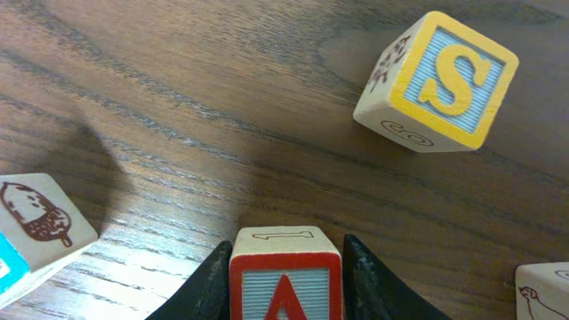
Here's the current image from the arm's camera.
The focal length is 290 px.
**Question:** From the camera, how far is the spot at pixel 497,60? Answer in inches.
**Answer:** 3.1

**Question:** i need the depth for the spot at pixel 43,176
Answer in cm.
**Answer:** 9.6

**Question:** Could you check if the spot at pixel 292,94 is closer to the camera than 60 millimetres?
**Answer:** no

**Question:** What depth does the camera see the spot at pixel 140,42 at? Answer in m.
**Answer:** 0.102

